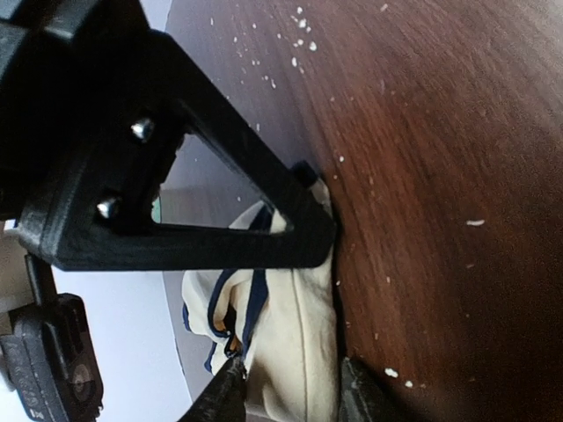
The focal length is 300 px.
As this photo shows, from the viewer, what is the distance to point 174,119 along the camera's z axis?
0.07m

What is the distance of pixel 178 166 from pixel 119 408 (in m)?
0.51

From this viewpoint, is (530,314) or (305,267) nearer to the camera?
(530,314)

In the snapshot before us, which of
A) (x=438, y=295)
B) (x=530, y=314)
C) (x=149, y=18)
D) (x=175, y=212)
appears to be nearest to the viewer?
(x=530, y=314)

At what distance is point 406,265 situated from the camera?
0.240 feet

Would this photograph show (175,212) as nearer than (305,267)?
No

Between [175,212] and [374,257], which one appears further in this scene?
[175,212]

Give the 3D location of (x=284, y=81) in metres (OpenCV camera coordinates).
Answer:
(-0.002, -0.059, 0.118)

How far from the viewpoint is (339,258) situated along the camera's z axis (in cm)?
9.7

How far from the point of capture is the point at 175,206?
36.7 centimetres

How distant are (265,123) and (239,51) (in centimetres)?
6.3

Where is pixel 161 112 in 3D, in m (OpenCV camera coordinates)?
(-0.033, -0.027, 0.068)

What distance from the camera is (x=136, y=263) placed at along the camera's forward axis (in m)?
0.07

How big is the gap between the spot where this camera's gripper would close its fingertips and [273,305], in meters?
0.03

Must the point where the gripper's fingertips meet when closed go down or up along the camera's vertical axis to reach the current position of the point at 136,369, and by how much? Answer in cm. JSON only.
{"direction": "down", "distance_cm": 25.4}

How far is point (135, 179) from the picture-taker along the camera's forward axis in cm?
7.1

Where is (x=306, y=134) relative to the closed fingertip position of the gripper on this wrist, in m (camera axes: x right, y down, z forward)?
(0.005, -0.085, 0.014)

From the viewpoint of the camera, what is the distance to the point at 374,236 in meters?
0.08

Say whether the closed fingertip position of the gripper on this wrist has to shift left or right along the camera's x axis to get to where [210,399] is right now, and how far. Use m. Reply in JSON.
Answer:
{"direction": "left", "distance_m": 0.022}

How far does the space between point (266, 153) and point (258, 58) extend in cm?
8.8

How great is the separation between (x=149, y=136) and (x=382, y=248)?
0.07 m

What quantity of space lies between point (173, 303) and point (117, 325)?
176 millimetres

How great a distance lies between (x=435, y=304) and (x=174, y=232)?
0.07 metres

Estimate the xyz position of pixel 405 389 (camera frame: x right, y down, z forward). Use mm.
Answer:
(34, 50, 73)

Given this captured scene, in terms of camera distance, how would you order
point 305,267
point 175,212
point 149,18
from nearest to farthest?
point 305,267
point 175,212
point 149,18

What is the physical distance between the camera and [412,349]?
7.2 centimetres

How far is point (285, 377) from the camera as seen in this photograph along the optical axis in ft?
0.29
